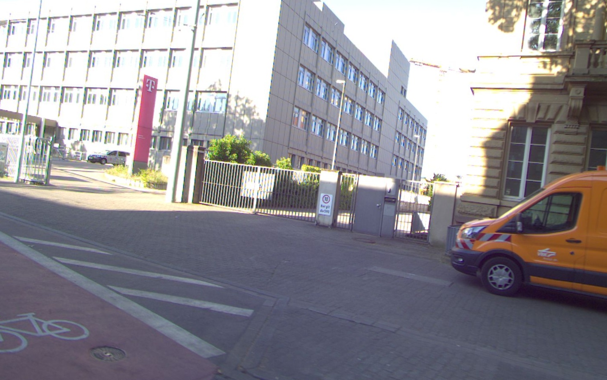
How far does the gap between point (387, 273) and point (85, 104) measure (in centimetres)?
5833

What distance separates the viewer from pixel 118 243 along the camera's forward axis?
28.3 ft

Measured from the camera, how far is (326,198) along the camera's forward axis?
50.4 feet

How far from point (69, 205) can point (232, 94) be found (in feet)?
108

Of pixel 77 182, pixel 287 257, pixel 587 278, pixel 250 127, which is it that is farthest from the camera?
pixel 250 127

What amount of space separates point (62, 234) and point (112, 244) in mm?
1216

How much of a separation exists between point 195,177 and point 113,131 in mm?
40410

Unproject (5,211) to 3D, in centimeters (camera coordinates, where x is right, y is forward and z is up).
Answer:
(-745, 1113, -52)

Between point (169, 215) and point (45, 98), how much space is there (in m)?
58.7

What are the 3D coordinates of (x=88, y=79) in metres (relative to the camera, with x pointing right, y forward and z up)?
(-27.69, 56.73, 13.71)

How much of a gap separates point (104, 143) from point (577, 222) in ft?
185

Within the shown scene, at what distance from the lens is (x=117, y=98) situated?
5439cm

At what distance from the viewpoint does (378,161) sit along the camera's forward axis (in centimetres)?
7477

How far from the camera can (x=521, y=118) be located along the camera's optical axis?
39.7 feet

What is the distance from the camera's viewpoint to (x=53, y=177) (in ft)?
76.2

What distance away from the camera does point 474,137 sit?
503 inches

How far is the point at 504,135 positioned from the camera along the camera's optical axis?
12.3m

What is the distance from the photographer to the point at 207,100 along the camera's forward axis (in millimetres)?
49368

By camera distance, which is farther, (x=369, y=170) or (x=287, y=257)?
(x=369, y=170)

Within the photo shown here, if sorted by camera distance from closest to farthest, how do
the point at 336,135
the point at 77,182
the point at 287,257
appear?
the point at 287,257 < the point at 77,182 < the point at 336,135

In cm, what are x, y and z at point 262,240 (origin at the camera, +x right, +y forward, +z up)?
(-105, 1092, -127)

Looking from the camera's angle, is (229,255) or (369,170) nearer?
(229,255)

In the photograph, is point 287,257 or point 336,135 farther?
point 336,135
